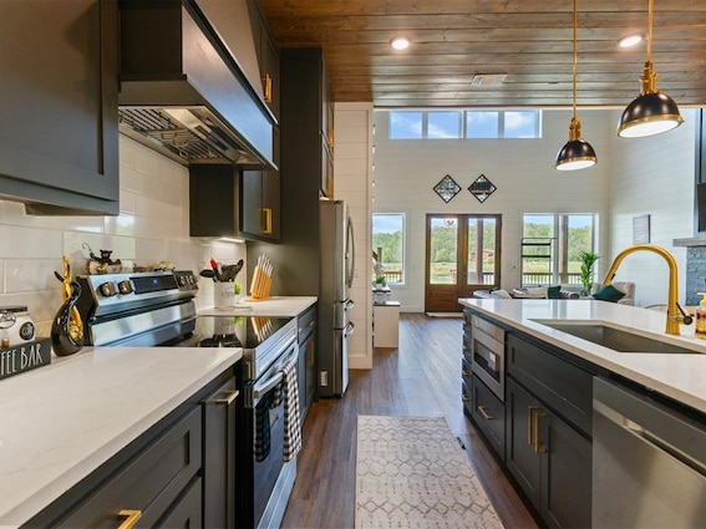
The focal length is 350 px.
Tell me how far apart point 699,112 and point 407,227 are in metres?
5.49

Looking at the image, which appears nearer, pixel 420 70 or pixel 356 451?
pixel 356 451

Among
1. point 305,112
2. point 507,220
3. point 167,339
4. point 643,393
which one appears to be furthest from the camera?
point 507,220

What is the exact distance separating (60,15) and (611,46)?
11.7 ft

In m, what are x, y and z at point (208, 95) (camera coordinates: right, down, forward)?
(-0.49, -0.57, 1.21)

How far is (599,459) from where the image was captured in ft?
3.74

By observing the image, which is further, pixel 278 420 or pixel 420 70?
pixel 420 70

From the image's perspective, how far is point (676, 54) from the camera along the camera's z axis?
2887mm

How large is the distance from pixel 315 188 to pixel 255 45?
3.76 ft

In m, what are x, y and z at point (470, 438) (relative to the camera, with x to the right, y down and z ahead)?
(0.81, 1.20, 2.43)

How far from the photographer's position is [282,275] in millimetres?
3071

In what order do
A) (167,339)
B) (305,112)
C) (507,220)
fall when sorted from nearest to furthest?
(167,339) → (305,112) → (507,220)

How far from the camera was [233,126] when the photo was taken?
1410 millimetres

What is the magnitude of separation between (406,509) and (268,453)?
83cm

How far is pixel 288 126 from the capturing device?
10.0 feet

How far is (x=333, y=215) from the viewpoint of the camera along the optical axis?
308cm

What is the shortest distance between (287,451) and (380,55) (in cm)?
302

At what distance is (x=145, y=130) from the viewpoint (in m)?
1.51

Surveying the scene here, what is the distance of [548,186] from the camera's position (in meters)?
8.62

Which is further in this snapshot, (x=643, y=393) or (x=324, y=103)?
(x=324, y=103)

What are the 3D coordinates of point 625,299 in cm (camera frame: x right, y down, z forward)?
(472, 60, 603)

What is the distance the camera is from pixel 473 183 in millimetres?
8677

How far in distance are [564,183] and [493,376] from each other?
831cm
